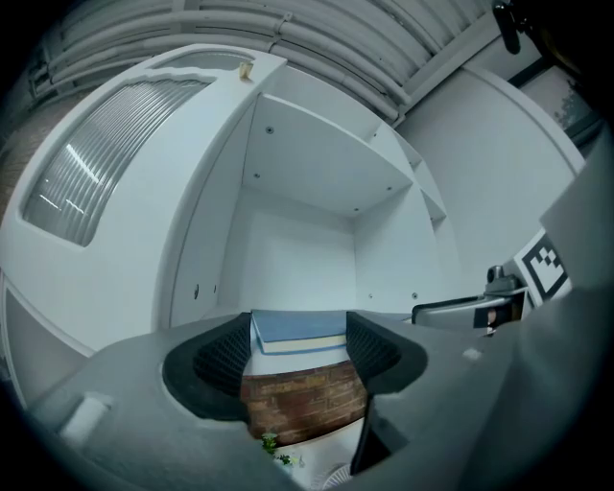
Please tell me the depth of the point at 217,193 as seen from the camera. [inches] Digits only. 5.5
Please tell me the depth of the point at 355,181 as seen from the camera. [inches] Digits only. 13.0
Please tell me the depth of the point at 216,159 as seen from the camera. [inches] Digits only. 4.0
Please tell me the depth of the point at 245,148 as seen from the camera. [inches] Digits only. 9.2
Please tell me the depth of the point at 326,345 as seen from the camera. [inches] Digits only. 3.9
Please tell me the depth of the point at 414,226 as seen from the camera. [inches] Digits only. 11.8
